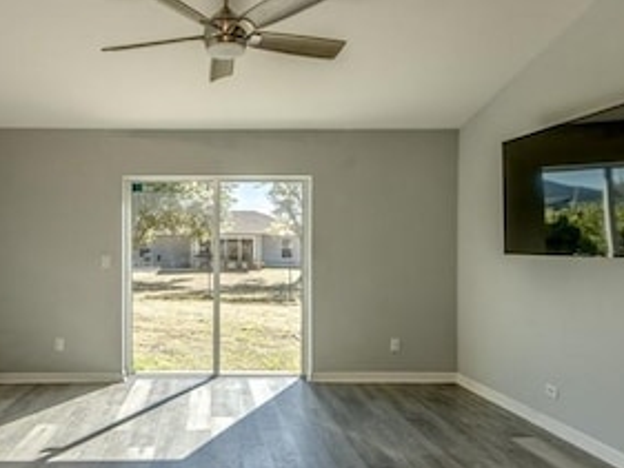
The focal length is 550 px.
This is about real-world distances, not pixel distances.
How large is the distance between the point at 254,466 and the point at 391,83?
3117 mm

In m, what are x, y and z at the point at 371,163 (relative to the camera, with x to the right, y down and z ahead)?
(0.52, -0.66, 5.51)

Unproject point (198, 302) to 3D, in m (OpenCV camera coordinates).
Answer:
(-1.17, 0.71, 5.33)

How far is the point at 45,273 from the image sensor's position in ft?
16.0

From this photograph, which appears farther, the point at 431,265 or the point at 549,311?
the point at 431,265

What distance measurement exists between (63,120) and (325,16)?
8.75ft

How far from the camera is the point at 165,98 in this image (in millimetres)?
4604

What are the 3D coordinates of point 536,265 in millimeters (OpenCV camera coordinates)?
(1597, 258, 4335)

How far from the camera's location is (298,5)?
2.75 m

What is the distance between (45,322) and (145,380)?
1111 mm

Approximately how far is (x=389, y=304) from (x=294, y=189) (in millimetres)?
1463

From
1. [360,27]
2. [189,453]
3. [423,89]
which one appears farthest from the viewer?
[423,89]

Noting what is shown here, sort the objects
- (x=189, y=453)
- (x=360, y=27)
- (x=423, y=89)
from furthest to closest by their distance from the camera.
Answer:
1. (x=423, y=89)
2. (x=360, y=27)
3. (x=189, y=453)

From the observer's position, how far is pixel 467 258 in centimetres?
538

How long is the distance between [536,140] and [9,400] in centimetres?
446

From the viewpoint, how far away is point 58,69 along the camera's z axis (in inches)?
157

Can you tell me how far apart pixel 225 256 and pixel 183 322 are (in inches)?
31.4

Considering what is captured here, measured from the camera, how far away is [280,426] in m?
3.81

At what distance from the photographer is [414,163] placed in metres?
5.58

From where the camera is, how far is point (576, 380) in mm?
3801

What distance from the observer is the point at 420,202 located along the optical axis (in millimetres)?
5560

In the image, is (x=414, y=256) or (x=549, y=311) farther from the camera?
(x=414, y=256)
